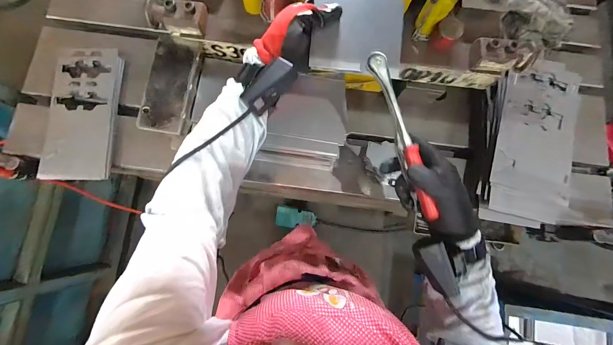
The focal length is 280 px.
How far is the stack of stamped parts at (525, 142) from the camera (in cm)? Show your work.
Edges: (547, 61), (527, 219)
Real size parallel to the image plane ≈ 30.8 cm
Size in the image = √((547 - 527)² + (219 - 61)²) = 159 px
Distance from the camera = focal length · real size / size in the image = 280 · 30.8 / 159 = 54.2 cm
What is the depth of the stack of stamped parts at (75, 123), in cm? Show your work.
Edges: (89, 48), (72, 179)
Real size parallel to the image plane ≈ 26.1 cm
Size in the image = √((89 - 72)² + (179 - 48)²) = 132 px
Distance from the camera = focal length · real size / size in the image = 280 · 26.1 / 132 = 55.4 cm
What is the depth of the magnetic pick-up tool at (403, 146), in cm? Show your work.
Edges: (374, 51), (432, 221)
Real size parallel to the image plane ≈ 22.6 cm
Size in the image = √((432 - 374)² + (221 - 51)²) = 180 px
Distance from the camera = focal length · real size / size in the image = 280 · 22.6 / 180 = 35.2 cm
